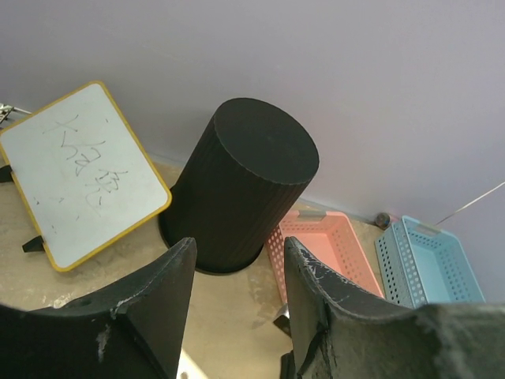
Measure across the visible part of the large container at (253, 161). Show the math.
True size ≈ 18.2 cm
Edges: (191, 154), (281, 218)
Apparent size = √((281 − 191)² + (218 − 154)²) = 110 px
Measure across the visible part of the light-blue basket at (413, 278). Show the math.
True size ≈ 23.8 cm
Edges: (381, 272), (465, 254)
Apparent size = √((465 − 381)² + (272 − 254)²) = 86 px
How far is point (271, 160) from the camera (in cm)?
44.9
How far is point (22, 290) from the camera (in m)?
0.454
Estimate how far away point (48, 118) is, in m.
0.550
